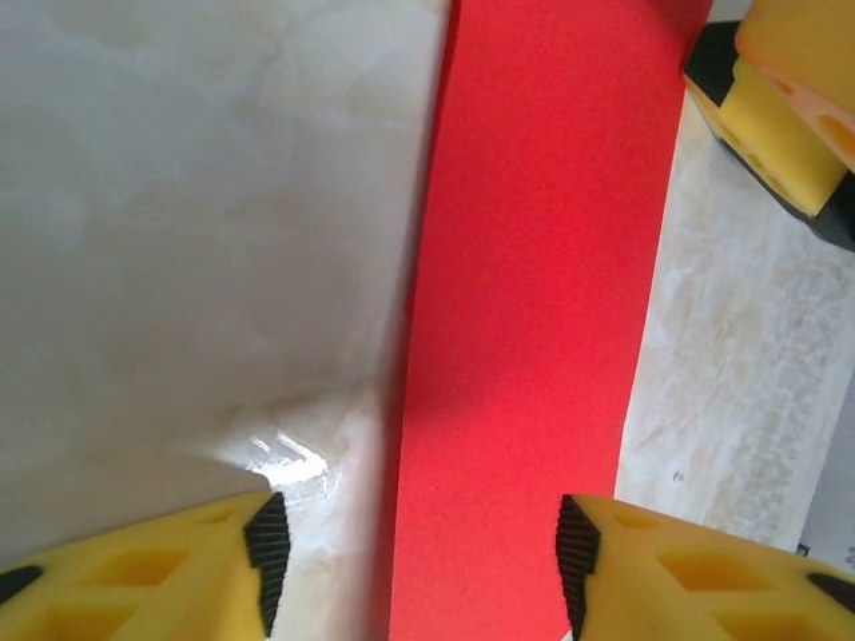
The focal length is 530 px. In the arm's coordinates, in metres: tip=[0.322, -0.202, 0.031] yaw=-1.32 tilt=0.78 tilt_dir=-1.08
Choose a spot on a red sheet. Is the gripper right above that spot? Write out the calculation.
Red sheet: at (559, 107)
Spot straight below the gripper: (361, 476)
Offset right in the picture ≈ 0.055 m
Offset up in the picture ≈ 0.074 m
Picture right, in the arm's axes = (cos(yaw), sin(yaw)) = (cos(-1.32), sin(-1.32)) = (0.248, -0.969)
Picture up, in the arm's axes = (-sin(yaw), cos(yaw)) = (0.969, 0.248)
Move = offset right × picture right + offset up × picture up = 0.055 × (0.248, -0.969) + 0.074 × (0.969, 0.248) = (0.085, -0.035) m
Target = tip + move = (0.322, -0.202) + (0.085, -0.035) = (0.407, -0.237) m
Distance to move = √(0.085² + (-0.035)²) = 0.092 m
Lined up (within 0.02 m)? 0.092 ≥ 0.02, so no
